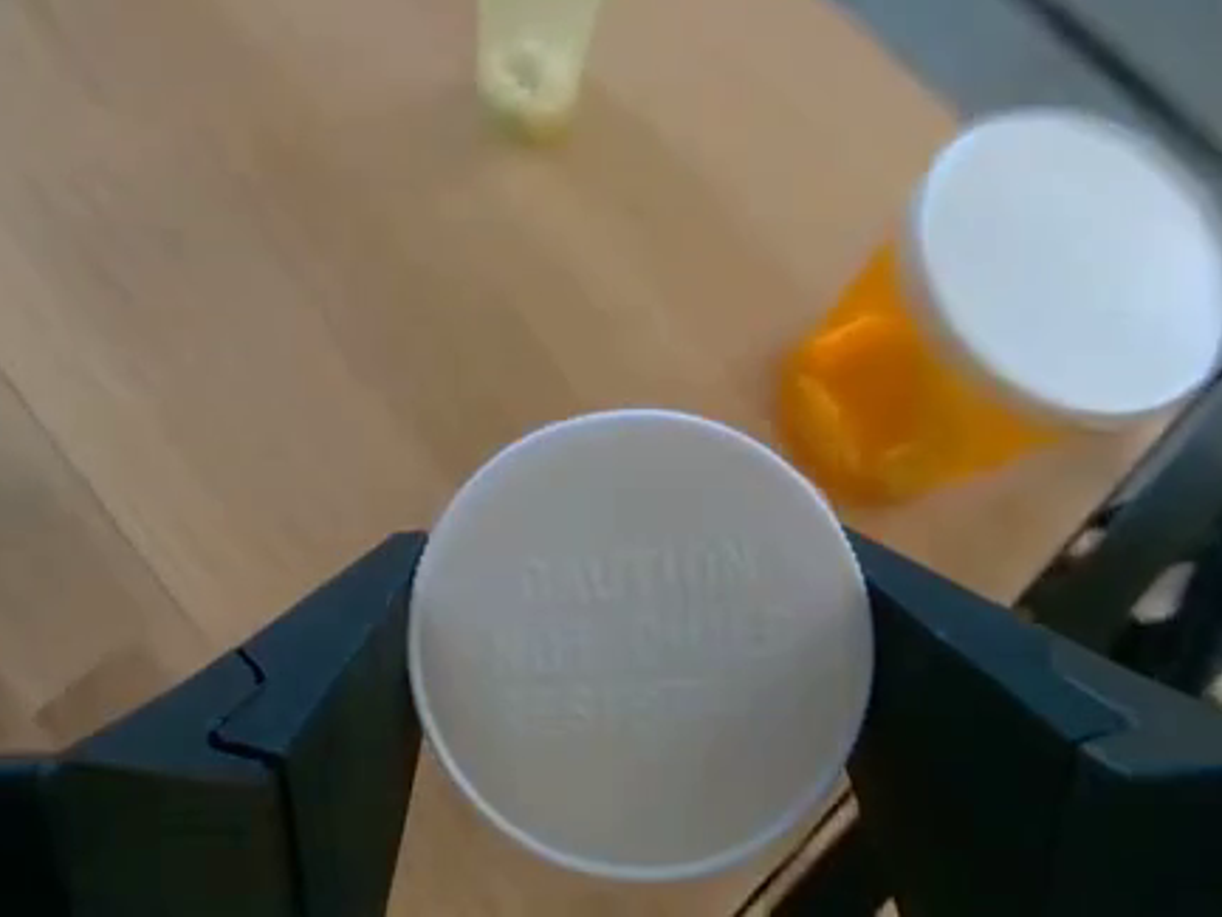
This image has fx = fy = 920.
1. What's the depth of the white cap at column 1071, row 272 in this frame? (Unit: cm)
11.9
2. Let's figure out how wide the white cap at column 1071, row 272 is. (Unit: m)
0.044
